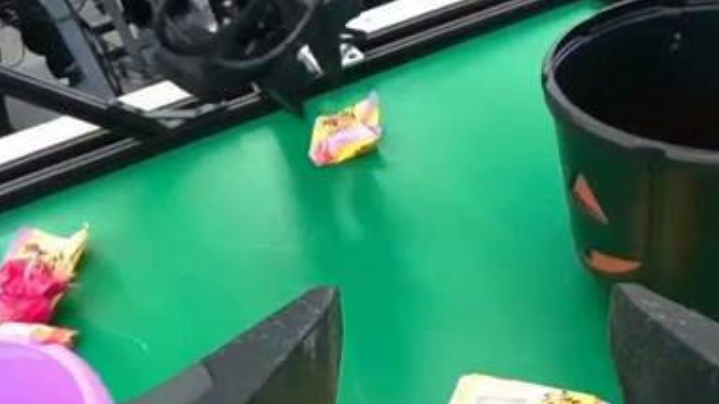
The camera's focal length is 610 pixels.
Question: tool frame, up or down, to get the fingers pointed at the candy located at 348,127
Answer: down

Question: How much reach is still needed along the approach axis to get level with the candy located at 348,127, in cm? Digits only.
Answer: 43.6

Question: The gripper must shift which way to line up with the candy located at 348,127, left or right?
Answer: left

